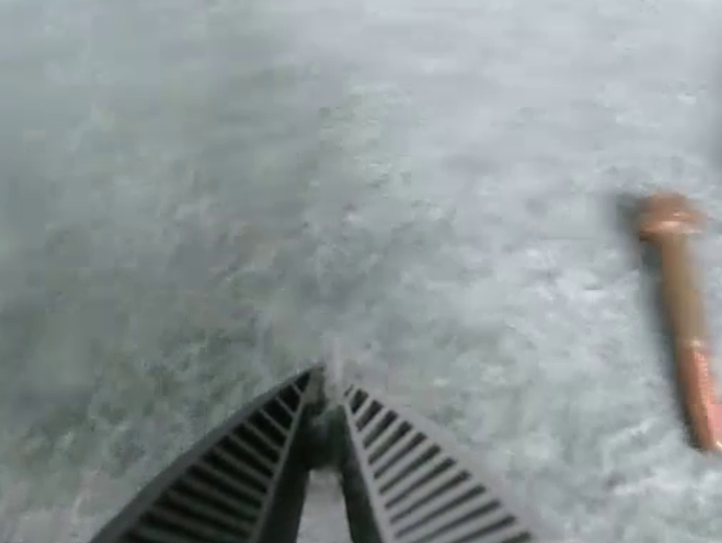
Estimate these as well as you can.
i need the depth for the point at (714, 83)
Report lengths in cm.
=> Somewhere near 21.6 centimetres.
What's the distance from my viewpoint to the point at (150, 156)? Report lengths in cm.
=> 20.1 centimetres.
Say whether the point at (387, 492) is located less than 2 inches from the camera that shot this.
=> No
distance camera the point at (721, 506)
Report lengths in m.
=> 0.164 metres.
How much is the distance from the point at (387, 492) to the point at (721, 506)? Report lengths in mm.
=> Estimated: 118 millimetres.
